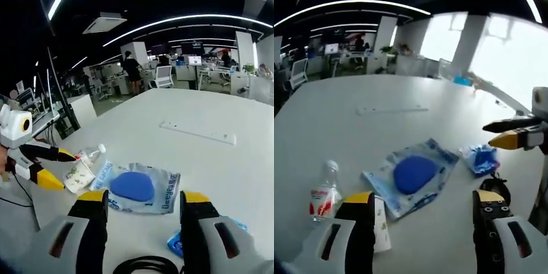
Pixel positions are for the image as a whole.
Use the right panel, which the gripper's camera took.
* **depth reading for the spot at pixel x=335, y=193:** 15.0 centimeters
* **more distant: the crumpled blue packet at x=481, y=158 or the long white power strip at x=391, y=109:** the long white power strip
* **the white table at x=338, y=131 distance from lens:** 31.9 centimeters
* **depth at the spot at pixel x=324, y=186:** 14.6 centimeters
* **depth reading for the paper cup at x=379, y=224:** 13.0 centimeters
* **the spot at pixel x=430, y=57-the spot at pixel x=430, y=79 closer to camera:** the spot at pixel x=430, y=79
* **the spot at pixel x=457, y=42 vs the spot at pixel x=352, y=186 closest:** the spot at pixel x=352, y=186
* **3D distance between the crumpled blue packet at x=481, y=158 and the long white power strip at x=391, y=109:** 36.2 centimeters
